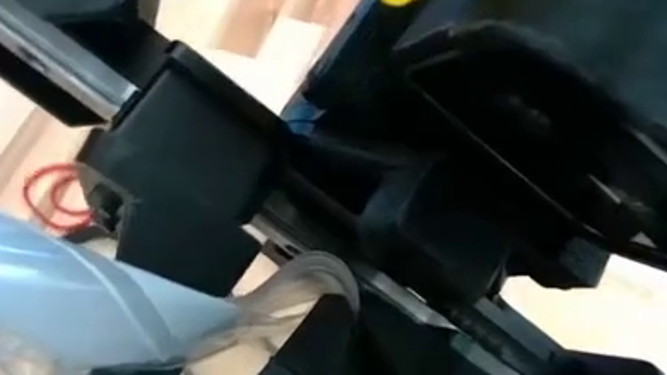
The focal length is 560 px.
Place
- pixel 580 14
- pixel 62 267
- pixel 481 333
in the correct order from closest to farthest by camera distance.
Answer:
pixel 580 14, pixel 62 267, pixel 481 333

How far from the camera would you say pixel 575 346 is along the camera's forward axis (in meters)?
0.31

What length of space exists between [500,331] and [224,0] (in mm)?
398

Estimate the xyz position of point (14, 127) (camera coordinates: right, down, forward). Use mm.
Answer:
(-215, -41, 358)

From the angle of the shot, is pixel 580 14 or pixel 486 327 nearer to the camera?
pixel 580 14

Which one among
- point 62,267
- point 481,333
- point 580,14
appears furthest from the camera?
point 481,333

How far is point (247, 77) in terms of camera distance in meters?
0.40

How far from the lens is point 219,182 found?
0.08 m

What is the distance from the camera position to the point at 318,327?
0.09 meters

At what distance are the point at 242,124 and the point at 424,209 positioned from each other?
0.094ft

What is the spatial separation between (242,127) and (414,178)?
2.6 centimetres

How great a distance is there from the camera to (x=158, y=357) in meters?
0.08

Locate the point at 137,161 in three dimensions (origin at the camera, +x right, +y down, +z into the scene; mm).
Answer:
(-26, -3, 72)

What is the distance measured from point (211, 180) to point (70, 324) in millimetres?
30

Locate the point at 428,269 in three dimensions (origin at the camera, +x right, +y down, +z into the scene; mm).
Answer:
(13, 12, 79)

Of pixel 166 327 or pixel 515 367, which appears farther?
pixel 515 367

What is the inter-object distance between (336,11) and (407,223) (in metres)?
0.40

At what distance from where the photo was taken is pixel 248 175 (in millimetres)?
78

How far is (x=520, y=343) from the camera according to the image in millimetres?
106

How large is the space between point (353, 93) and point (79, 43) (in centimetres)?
4.0

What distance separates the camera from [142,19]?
80mm

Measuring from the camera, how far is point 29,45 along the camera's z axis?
81mm

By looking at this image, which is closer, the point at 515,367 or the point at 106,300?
the point at 106,300
